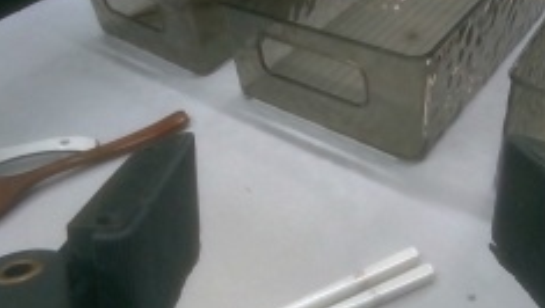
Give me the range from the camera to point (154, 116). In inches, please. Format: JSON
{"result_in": 14.8}
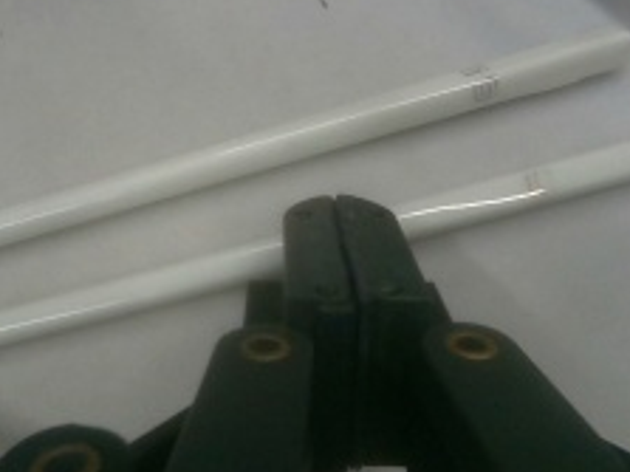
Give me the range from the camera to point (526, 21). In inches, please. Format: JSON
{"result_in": 5.1}
